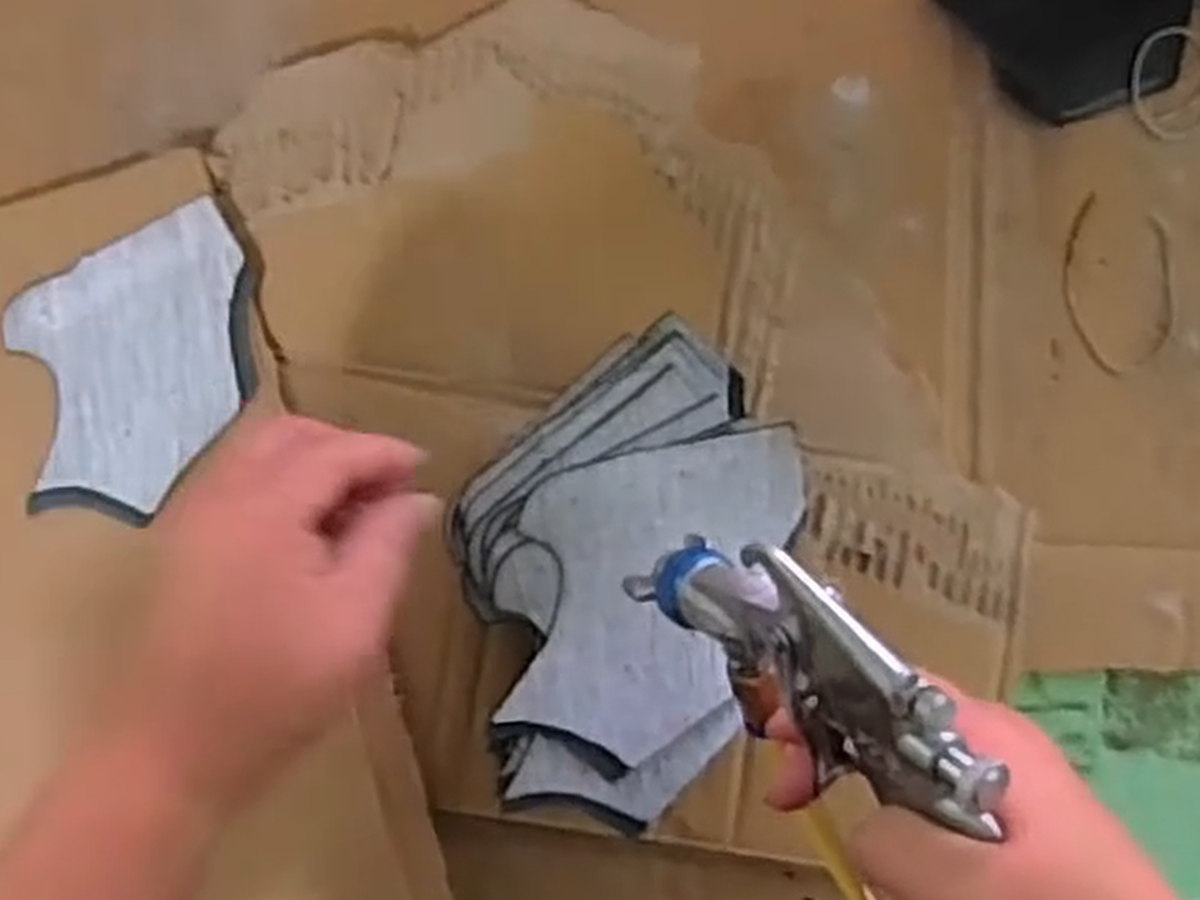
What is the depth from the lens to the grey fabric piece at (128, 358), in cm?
55.1
